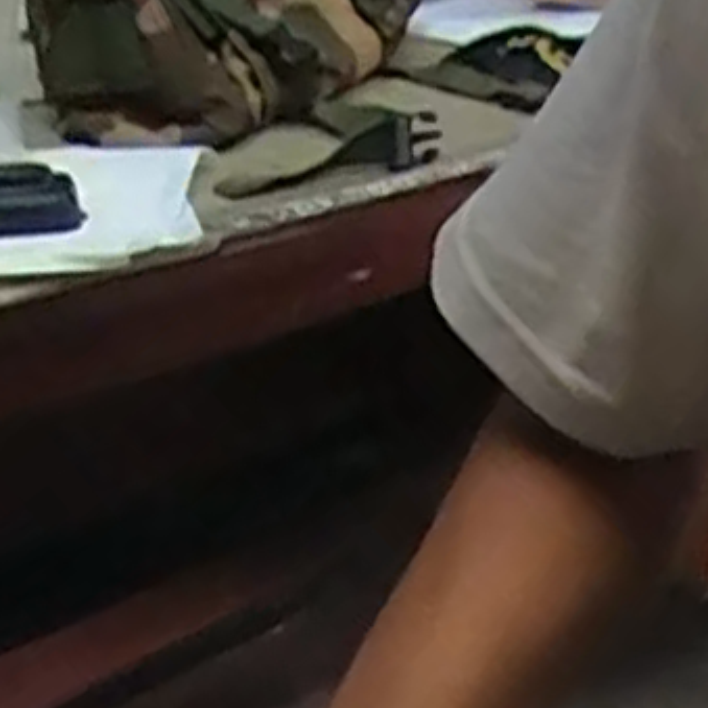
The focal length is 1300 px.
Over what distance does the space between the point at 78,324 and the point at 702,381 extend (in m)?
0.370

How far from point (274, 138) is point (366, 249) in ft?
0.357

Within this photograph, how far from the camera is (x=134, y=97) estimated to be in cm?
77.0

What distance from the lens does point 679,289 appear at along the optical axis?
0.360 metres

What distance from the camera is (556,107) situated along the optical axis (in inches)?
16.19

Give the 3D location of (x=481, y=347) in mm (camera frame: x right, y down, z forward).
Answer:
(42, -2, 429)

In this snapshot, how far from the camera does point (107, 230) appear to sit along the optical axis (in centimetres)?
64.8

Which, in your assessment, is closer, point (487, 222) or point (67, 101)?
point (487, 222)

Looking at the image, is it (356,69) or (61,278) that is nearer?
(61,278)

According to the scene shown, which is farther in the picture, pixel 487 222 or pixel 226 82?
pixel 226 82

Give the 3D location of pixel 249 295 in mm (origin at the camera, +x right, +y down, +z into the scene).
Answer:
(-56, -31, 709)

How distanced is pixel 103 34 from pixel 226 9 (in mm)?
77

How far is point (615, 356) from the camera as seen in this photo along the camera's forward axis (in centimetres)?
38.7

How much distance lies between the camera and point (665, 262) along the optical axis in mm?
364

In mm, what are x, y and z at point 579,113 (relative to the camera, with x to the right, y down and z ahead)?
(70, -74, 405)

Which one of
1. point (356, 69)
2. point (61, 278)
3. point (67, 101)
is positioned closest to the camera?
point (61, 278)

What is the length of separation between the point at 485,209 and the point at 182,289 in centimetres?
27.5

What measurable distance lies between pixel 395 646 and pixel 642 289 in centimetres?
12.9

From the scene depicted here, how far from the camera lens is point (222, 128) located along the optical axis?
2.577 ft

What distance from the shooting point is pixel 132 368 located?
2.292 feet

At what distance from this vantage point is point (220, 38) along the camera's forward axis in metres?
0.801

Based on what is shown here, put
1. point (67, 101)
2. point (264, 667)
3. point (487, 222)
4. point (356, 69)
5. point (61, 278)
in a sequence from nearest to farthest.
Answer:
point (487, 222), point (61, 278), point (67, 101), point (356, 69), point (264, 667)

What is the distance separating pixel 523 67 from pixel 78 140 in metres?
0.324
